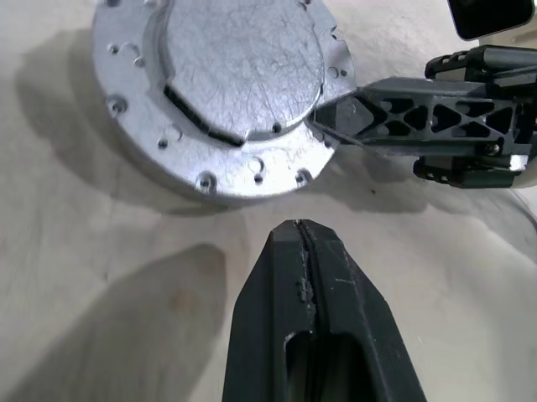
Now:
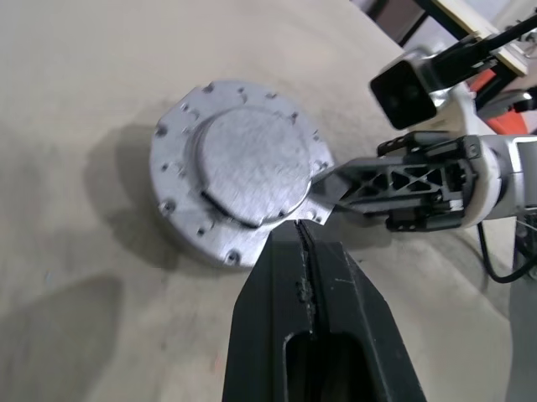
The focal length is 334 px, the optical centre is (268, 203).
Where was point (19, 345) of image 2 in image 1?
out of view
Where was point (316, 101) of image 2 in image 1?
hidden
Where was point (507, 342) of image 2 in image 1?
out of view
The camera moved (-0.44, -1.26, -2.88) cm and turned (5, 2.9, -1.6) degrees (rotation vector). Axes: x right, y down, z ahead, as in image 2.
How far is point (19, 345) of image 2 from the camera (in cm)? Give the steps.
Match in image 1: out of view, so can't triangulate
Depth by eye ≈ 11.8 cm
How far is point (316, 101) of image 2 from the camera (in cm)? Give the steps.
Match in image 1: hidden, so can't triangulate
Depth by eye ≈ 31.1 cm
